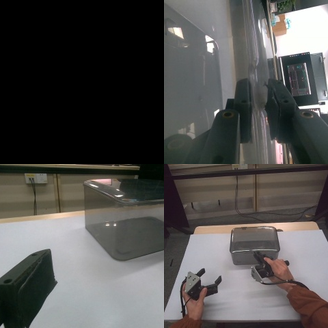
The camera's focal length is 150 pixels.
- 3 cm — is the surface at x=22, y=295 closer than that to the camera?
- no
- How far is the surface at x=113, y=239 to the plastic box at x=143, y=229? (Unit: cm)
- 5.0 cm
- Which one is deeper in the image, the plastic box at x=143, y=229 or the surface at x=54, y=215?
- the surface at x=54, y=215
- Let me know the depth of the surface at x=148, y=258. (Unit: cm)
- 25.1 cm
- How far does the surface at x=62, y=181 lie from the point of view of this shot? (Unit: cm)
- 143.2 cm
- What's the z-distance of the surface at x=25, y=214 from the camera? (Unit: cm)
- 144.3 cm
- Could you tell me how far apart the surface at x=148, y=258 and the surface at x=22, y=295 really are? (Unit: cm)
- 23.3 cm
